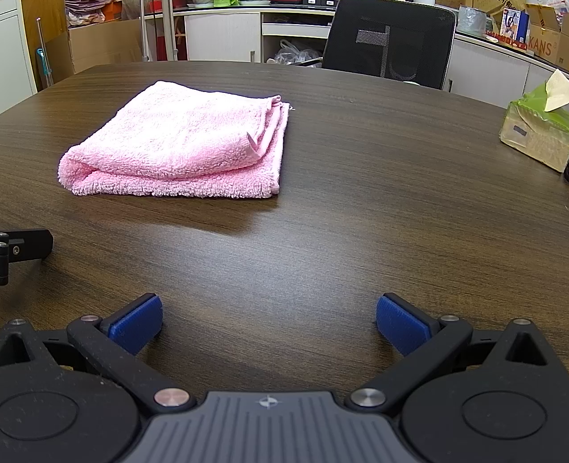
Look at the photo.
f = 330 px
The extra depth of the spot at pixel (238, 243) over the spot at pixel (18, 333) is 11.8cm.
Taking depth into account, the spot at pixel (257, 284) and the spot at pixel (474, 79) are 148.3cm apart.
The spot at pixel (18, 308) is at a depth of 13.8cm.
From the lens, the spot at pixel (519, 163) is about 28.8cm away.
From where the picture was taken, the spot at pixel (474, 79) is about 117.2cm away.
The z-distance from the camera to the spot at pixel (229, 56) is 140.4cm.
